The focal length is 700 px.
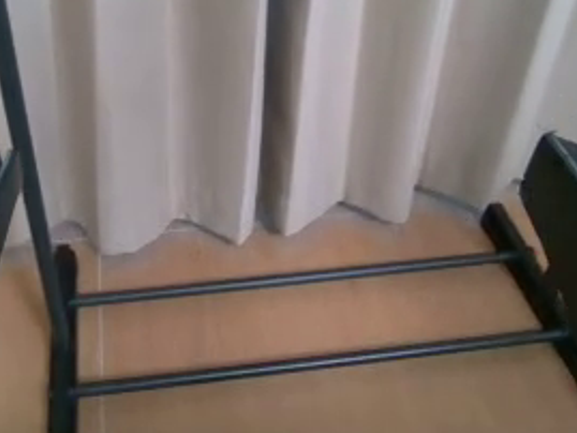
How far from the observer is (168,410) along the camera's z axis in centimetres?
97.6

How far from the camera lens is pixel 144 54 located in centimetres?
96.1

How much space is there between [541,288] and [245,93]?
0.567 metres

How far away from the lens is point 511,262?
4.030 feet

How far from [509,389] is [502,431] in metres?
0.073

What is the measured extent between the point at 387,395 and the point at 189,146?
0.477 meters

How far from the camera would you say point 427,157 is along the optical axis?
1.276 m

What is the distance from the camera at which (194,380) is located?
1.009 metres

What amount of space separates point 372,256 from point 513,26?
0.432 metres

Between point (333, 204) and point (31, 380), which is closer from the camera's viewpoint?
point (31, 380)

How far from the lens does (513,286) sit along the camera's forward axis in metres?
1.204

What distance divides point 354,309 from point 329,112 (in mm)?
317

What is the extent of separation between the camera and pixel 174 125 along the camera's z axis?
3.540 ft

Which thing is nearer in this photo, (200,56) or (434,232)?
(200,56)

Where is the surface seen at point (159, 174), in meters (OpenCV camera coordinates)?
(-0.211, -0.069, 1.119)

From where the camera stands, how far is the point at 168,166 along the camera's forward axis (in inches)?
44.23

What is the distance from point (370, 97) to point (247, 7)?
0.930 ft

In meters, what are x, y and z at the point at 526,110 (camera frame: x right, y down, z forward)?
(0.378, -0.173, 1.164)

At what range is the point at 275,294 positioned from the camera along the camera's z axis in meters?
1.152

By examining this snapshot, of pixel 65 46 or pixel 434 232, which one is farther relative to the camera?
pixel 434 232

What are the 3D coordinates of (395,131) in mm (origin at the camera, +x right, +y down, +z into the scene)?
(165, -136, 1126)
